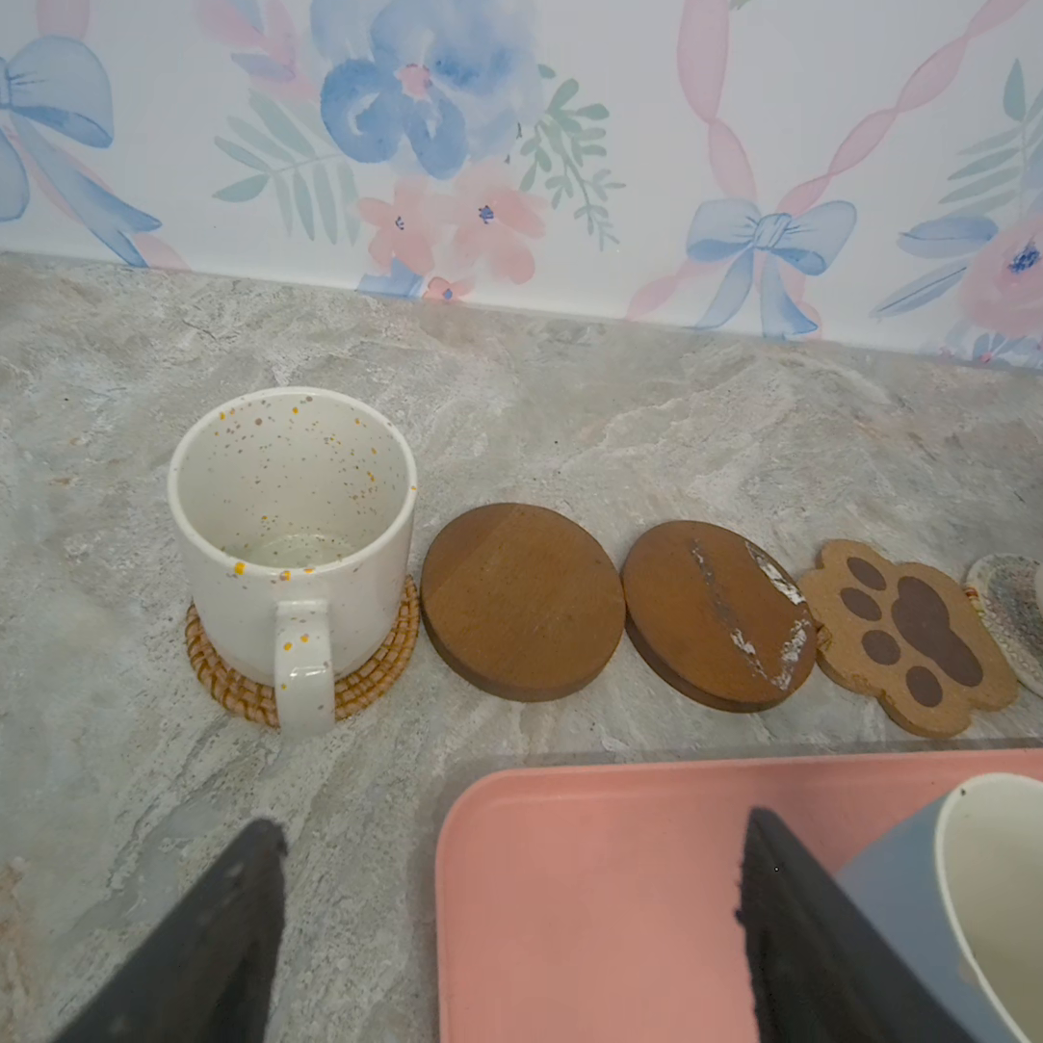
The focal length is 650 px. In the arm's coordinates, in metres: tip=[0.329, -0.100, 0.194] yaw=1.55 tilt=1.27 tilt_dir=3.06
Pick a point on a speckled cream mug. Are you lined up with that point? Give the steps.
Speckled cream mug: at (293, 529)
Spot straight below the gripper: (408, 1035)
Offset right in the image ≈ -0.077 m
Offset up in the image ≈ 0.179 m
Image right, in the arm's axes = (cos(yaw), sin(yaw)) = (cos(1.55), sin(1.55)) = (0.021, 1.000)
Image up, in the arm's axes = (-sin(yaw), cos(yaw)) = (-1.000, 0.021)
Move = offset right · image right + offset up · image up = -0.077 · (0.021, 1.000) + 0.179 · (-1.000, 0.021) = (-0.181, -0.073) m
Target = tip + move = (0.329, -0.100) + (-0.181, -0.073) = (0.148, -0.173) m
Distance to move = √((-0.181)² + (-0.073)²) = 0.195 m
Lined up (within 0.02 m)? 0.195 ≥ 0.02, so no
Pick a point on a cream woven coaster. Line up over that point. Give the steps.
Cream woven coaster: at (1014, 609)
Spot straight below the gripper: (408, 1035)
Offset right in the image ≈ 0.349 m
Offset up in the image ≈ 0.194 m
Image right, in the arm's axes = (cos(yaw), sin(yaw)) = (cos(1.55), sin(1.55)) = (0.021, 1.000)
Image up, in the arm's axes = (-sin(yaw), cos(yaw)) = (-1.000, 0.021)
Move = offset right · image right + offset up · image up = 0.349 · (0.021, 1.000) + 0.194 · (-1.000, 0.021) = (-0.187, 0.353) m
Target = tip + move = (0.329, -0.100) + (-0.187, 0.353) = (0.142, 0.253) m
Distance to move = √((-0.187)² + 0.353²) = 0.399 m
Lined up before moving (within 0.02 m)? 0.399 ≥ 0.02, so no
